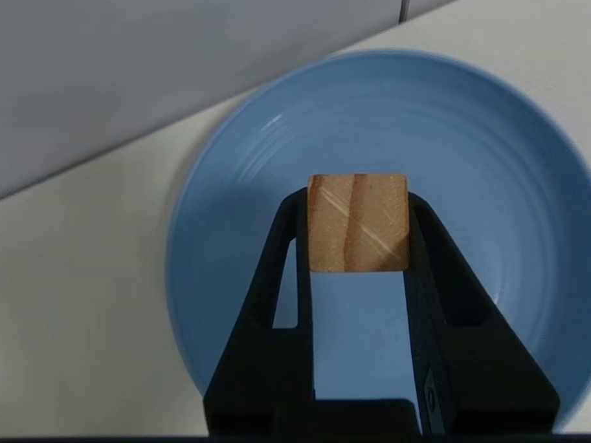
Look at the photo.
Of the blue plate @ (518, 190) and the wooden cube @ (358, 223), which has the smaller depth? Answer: Looks like the wooden cube.
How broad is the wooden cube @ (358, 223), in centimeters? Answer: Just about 2.7cm.
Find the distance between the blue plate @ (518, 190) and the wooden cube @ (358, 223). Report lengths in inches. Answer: 5.0in
